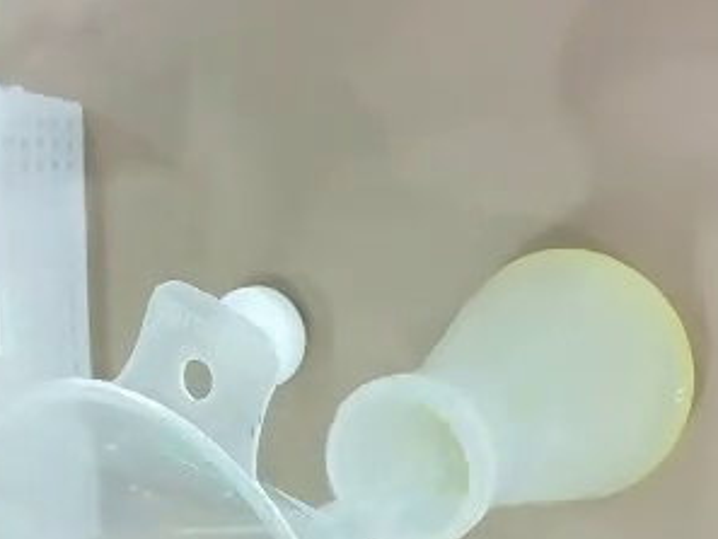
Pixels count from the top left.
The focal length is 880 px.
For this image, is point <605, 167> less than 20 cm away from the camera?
no
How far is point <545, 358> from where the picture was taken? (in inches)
Looks like 10.5 in.
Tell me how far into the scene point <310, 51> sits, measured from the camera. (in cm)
I'd say 42.6 cm.
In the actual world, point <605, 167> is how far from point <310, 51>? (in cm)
Just about 15.7 cm.
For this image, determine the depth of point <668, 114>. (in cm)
The camera is 34.4 cm from point <668, 114>.
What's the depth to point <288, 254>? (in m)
Depth: 0.440 m.
